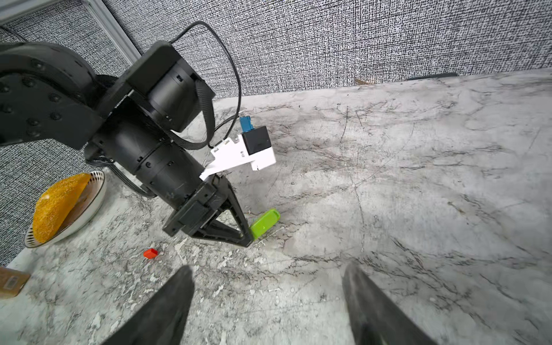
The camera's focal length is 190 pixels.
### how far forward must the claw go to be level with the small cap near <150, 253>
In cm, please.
18.2cm.

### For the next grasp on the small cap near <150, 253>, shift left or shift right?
Left, I think.

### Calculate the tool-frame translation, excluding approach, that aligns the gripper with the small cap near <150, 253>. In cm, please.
Move the gripper 21.6cm to the left and 19.6cm down.

